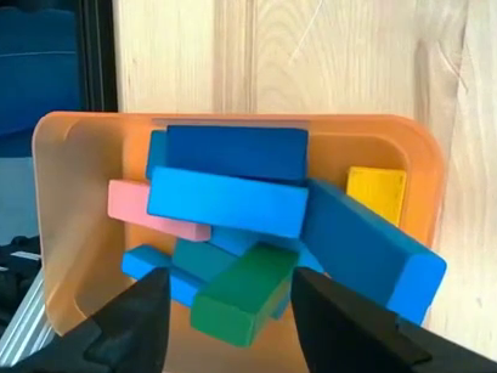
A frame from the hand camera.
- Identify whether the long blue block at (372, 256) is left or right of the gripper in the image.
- Right
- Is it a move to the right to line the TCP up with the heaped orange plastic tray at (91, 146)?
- Nope
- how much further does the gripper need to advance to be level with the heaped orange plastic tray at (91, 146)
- Approx. 0.13 metres
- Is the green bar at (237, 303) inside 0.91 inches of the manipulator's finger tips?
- Nope
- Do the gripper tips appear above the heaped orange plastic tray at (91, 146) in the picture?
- Nope
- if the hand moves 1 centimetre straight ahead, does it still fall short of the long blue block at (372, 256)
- Yep
